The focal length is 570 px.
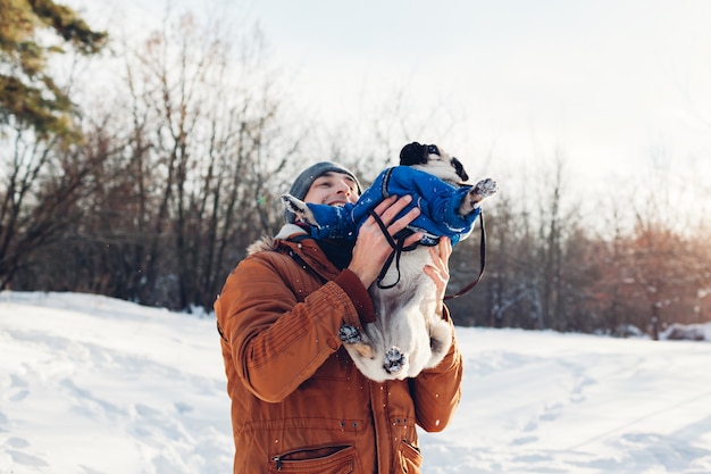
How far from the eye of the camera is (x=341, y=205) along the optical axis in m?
2.45

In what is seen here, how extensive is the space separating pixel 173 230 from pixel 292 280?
20.4 meters

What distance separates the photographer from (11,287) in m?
20.4

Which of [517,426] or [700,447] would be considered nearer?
[700,447]

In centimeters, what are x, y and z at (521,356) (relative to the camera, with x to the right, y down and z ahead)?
(274, 197, 934)

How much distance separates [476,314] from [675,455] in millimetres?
29360

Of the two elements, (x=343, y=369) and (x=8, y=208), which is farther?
(x=8, y=208)

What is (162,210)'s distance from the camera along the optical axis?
20344 mm

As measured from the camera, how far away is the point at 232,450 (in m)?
5.04

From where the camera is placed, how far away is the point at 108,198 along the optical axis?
15.6 metres

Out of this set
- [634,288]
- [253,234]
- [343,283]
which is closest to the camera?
[343,283]

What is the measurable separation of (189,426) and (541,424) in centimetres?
370

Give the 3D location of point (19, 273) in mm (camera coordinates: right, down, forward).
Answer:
(-11888, 1287, 20062)

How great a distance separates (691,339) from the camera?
989 inches

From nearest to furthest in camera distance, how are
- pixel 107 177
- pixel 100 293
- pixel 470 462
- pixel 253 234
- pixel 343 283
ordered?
pixel 343 283 < pixel 470 462 < pixel 107 177 < pixel 100 293 < pixel 253 234

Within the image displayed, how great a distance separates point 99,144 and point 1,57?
8759 mm

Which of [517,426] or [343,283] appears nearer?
[343,283]

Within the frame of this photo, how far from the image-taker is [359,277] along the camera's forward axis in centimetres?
177

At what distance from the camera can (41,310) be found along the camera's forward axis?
874 cm

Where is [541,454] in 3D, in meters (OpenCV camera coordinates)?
(1.70, 1.99, 5.20)

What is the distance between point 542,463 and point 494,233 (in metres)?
25.8

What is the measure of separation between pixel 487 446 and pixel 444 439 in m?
0.42

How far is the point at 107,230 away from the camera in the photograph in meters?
19.4
